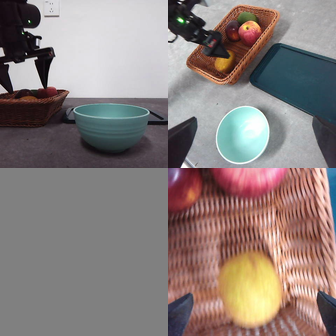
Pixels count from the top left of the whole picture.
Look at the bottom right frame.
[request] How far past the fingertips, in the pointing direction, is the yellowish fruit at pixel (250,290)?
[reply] Roughly 22 mm
